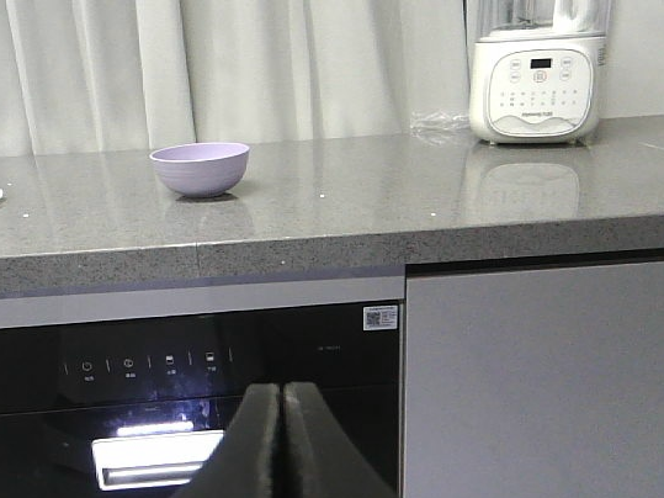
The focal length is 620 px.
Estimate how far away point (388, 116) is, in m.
1.249
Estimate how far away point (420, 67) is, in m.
1.229
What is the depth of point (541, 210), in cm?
68.9
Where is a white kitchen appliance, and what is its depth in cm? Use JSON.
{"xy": [538, 61], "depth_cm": 95.4}
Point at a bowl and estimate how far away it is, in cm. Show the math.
Position in the image: (205, 169)
Endpoints: (154, 169), (245, 169)
Apparent size = 245 - 154 = 91 px
Real size ≈ 11.7 cm
Depth = focal length * real size / apparent size = 620 * 11.7 / 91 = 79.7 cm
